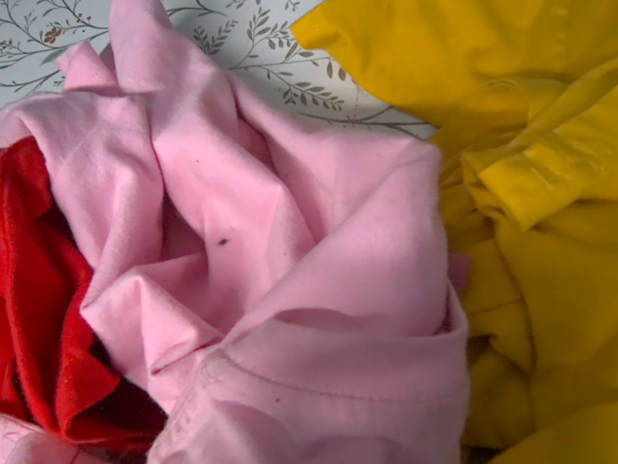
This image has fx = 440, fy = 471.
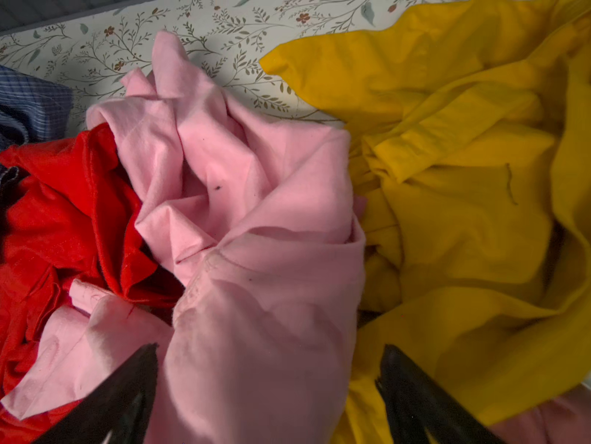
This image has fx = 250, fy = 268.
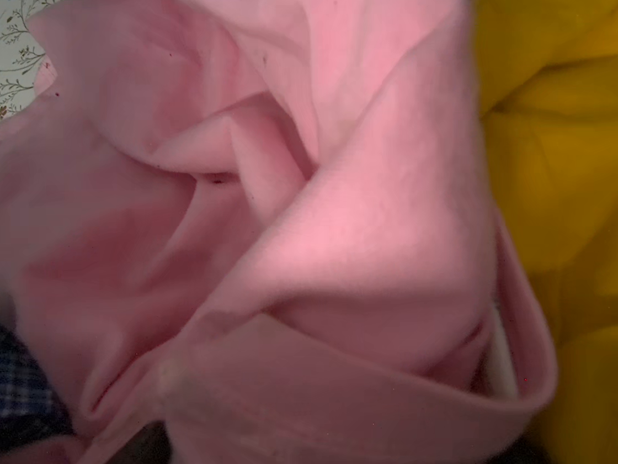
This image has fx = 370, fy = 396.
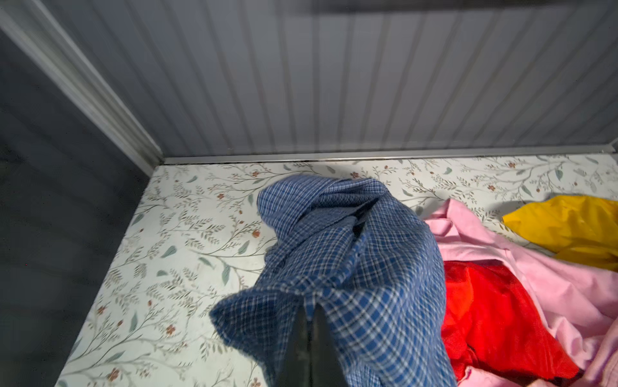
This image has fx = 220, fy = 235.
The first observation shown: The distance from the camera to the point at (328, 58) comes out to 293 millimeters.
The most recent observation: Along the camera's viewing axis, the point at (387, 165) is 519 millimeters out.
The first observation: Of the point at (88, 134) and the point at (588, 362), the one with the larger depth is the point at (88, 134).
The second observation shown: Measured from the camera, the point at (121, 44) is 329 millimeters away.
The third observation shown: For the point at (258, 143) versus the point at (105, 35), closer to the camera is the point at (258, 143).
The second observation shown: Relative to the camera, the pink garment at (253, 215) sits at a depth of 139 millimeters.
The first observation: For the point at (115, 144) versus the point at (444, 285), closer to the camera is the point at (444, 285).
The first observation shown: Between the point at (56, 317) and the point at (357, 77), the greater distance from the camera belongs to the point at (357, 77).
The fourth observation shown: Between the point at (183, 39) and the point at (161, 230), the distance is 343 millimeters.
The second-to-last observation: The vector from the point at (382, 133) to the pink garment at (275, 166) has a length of 62 millimeters.
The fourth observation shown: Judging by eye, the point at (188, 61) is 391 millimeters from the camera.
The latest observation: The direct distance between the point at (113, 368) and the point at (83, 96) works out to 448 millimeters.
